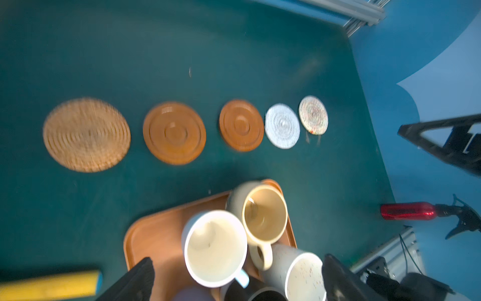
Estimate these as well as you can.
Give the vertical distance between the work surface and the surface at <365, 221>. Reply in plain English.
Its height is 0 millimeters.
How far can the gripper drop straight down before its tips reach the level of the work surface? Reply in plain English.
The drop is 225 millimeters.
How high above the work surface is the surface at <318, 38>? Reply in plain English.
Its height is 0 millimeters.
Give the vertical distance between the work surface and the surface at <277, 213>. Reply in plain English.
Its height is 71 millimeters.
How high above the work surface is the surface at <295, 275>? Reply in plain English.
Its height is 46 millimeters.
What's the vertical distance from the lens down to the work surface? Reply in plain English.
It's 318 millimeters up.
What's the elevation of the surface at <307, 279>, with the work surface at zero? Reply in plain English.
It's 62 millimeters up.
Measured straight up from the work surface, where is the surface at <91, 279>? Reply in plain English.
Its height is 21 millimeters.
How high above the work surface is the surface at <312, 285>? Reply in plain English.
Its height is 71 millimeters.
